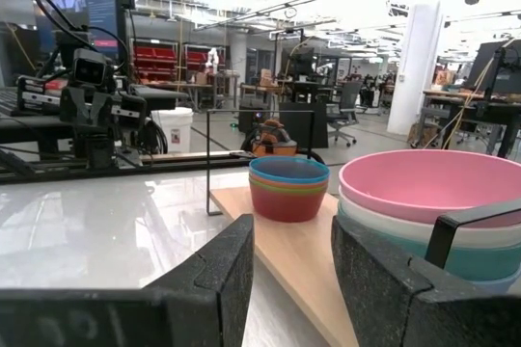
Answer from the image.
From the jaws, how far left or right is the pink bowl @ (413, 184)? I need it in cm. No need to be exact.
right: 15 cm
Along the approach axis only, how far from the fingertips to the pink bowl @ (413, 184)? I need it in cm. No need to be exact.
21 cm
